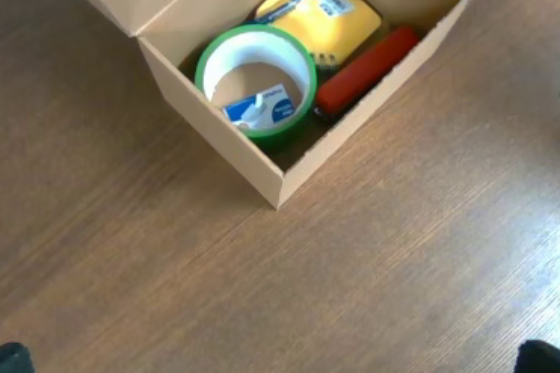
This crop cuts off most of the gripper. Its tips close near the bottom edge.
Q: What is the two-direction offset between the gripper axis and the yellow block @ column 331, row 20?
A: The offset is 4.2 centimeters to the right and 2.1 centimeters up.
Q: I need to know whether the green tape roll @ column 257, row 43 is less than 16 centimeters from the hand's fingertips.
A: Nope
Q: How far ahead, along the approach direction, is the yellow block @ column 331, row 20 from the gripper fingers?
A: 35.8 centimeters.
